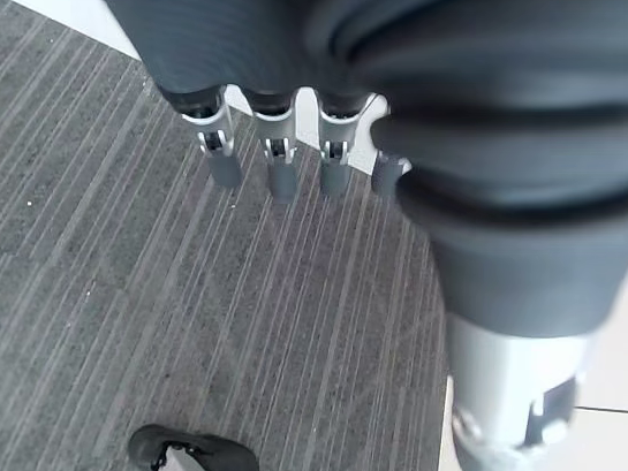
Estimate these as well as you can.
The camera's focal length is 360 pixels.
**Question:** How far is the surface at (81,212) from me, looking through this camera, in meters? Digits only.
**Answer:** 0.563

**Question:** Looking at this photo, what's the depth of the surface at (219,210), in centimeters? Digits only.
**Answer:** 63.7

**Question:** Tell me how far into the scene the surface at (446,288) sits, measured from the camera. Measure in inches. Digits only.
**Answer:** 2.4

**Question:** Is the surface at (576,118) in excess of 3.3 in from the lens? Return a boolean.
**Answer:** False

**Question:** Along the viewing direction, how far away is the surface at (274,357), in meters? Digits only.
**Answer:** 0.585

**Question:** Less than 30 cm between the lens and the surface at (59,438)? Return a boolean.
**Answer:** False

